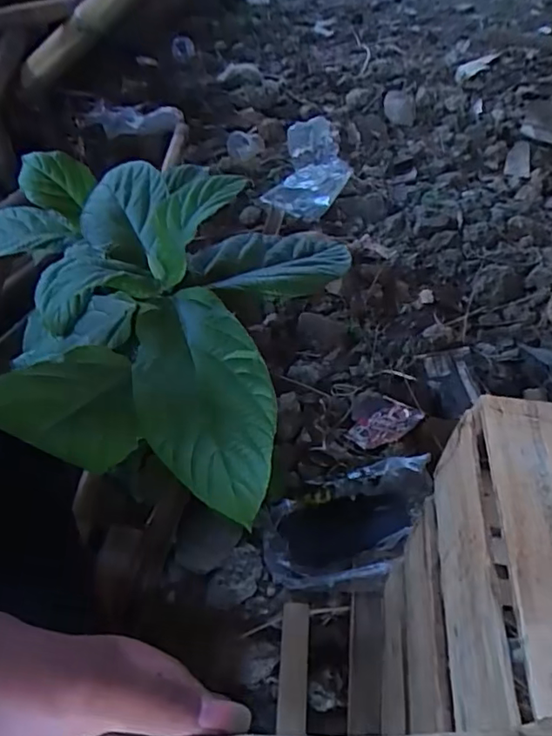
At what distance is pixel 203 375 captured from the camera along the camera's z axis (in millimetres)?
494

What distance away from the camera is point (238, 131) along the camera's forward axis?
143.2 centimetres

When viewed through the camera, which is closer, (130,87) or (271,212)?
(271,212)

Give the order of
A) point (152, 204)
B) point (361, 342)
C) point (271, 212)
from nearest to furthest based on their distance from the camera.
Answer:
point (152, 204) → point (361, 342) → point (271, 212)

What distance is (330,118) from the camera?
1.558m

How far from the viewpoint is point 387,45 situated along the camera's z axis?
198.1 centimetres

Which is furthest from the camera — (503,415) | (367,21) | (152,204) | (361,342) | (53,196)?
(367,21)

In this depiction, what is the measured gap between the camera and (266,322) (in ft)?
3.463

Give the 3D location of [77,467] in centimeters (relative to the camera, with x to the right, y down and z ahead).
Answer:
(-19.3, 9.7, 55.6)

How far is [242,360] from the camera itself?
0.489m

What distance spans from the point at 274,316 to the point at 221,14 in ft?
5.103

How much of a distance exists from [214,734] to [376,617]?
506 mm

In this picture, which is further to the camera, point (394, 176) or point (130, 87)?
point (130, 87)

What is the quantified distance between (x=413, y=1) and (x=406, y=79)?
754 millimetres

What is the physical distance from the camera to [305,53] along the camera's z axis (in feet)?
6.901

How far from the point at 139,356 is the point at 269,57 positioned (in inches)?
68.51

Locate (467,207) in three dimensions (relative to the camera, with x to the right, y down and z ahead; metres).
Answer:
(0.420, -0.353, 1.260)

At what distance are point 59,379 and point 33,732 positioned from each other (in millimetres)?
335

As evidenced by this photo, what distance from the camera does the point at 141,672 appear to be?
9.72 inches

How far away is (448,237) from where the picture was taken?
1172 millimetres

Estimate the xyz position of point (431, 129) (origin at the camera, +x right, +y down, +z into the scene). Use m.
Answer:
(0.415, -0.638, 1.528)

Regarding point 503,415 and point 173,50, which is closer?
point 503,415

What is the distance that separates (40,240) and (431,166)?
3.286ft
